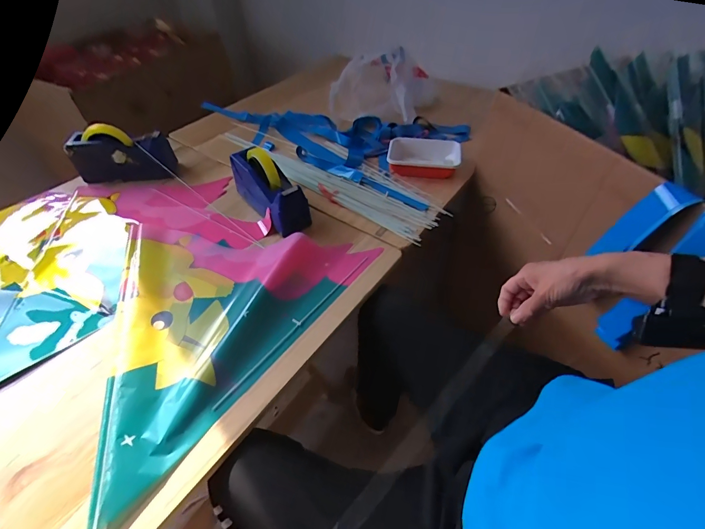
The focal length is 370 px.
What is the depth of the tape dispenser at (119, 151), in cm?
86.4
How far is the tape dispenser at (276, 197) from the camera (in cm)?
75.4
